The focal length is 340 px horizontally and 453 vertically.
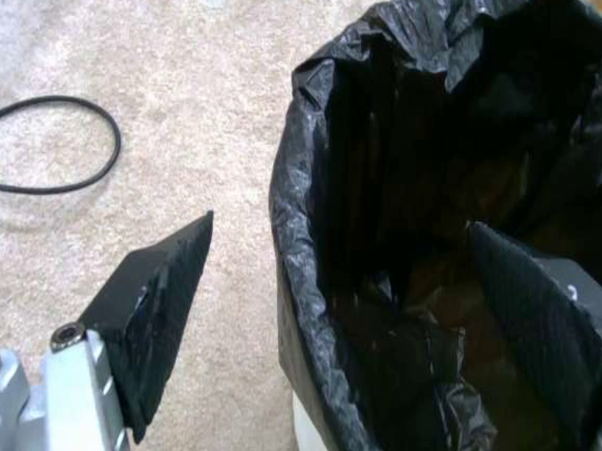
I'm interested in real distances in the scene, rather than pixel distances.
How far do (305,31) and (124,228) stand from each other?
404 mm

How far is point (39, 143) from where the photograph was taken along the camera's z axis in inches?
17.92

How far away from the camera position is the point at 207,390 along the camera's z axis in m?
0.350

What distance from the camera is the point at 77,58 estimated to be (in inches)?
20.89

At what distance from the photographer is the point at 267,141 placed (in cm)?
50.1

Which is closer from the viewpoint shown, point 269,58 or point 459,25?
point 459,25

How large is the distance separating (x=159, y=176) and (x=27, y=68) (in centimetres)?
25.2

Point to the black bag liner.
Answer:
(307, 213)

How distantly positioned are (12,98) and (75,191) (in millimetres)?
161

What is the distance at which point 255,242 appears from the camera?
43.0 cm

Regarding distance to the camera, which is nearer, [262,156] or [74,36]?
[262,156]

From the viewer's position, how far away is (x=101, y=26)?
0.568 m

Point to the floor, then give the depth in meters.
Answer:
(188, 87), 0.530 meters

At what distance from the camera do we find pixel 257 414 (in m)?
0.347

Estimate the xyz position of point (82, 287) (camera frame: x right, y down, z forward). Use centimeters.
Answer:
(-23.9, 5.1, 38.0)

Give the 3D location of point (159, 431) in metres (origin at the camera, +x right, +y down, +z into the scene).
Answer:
(-0.136, 0.149, 0.330)

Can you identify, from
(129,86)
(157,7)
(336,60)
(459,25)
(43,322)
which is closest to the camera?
(336,60)

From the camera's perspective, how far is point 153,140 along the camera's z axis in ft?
1.572

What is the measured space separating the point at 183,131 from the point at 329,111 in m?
0.403
